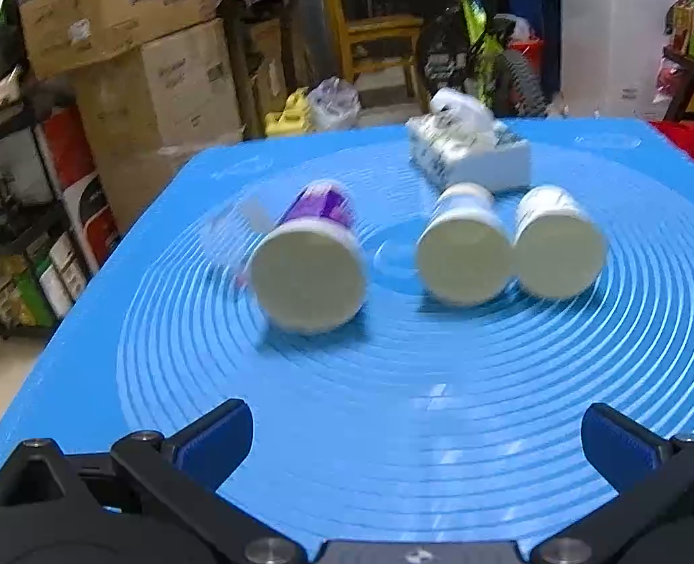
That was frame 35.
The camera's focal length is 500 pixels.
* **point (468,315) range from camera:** 337 millimeters
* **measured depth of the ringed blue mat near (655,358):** 271 millimeters
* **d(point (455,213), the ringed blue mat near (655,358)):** 162 millimeters
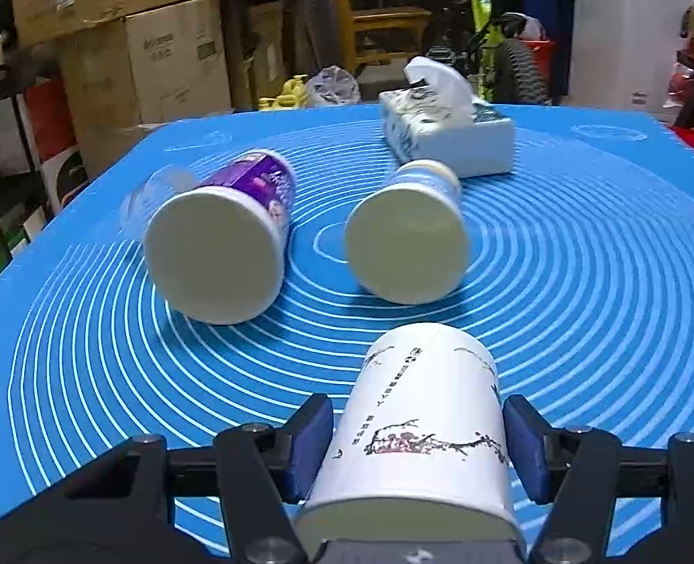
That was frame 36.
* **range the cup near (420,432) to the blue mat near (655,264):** 257 millimeters
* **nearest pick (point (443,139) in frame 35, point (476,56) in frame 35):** point (443,139) in frame 35
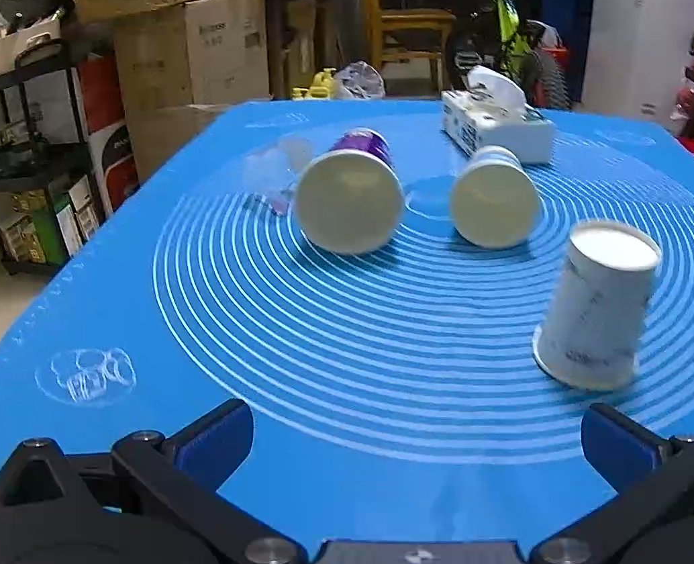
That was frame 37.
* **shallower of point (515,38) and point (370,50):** point (515,38)
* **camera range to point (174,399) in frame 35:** 314 millimeters
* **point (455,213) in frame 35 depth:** 321 millimeters
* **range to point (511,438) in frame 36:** 122 millimeters
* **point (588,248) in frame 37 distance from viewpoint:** 228 millimeters
